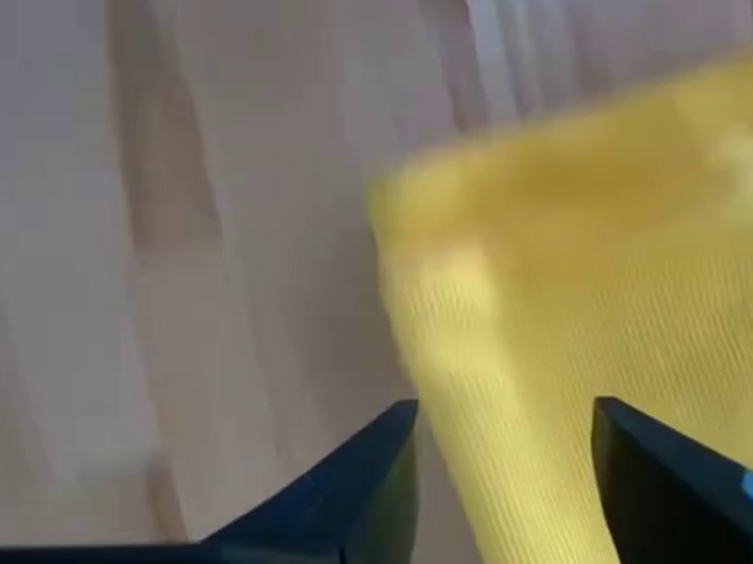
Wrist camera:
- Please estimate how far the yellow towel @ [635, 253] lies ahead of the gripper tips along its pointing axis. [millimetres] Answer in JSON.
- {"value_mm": 78}
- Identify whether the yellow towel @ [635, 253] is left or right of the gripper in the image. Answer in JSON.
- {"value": "right"}
